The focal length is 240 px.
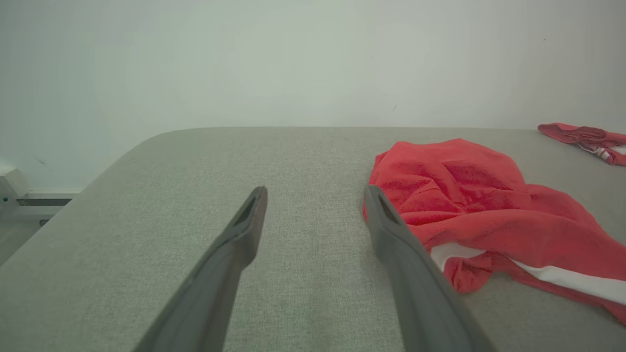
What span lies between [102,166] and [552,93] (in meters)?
1.399

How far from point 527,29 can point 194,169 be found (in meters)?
0.867

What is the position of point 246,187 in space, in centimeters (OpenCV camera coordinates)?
(-8.6, 0.1, 31.4)

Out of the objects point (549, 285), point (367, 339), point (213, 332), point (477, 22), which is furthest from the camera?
point (477, 22)

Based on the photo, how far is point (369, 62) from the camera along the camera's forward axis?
2.021ft

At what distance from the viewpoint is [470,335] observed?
0.170ft

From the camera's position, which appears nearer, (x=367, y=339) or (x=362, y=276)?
(x=367, y=339)

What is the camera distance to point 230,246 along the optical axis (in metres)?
0.077

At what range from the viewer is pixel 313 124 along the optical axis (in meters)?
0.695

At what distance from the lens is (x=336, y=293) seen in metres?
0.208

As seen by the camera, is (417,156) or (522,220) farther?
(417,156)

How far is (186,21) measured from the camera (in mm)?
546

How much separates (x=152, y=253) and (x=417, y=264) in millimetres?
250

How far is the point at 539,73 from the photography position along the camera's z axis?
2.127 feet

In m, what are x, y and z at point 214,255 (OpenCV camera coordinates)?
(-0.030, 0.021, 0.073)

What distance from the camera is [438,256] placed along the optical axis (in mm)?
194

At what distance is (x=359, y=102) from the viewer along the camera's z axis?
2.196 ft

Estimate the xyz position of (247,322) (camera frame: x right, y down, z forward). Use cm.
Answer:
(-5.1, 11.0, 18.8)

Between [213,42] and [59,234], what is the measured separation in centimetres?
51.6

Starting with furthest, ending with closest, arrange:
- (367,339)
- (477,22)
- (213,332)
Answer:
1. (477,22)
2. (367,339)
3. (213,332)

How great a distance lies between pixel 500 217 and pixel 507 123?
74.3 centimetres

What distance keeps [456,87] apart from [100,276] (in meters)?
0.834
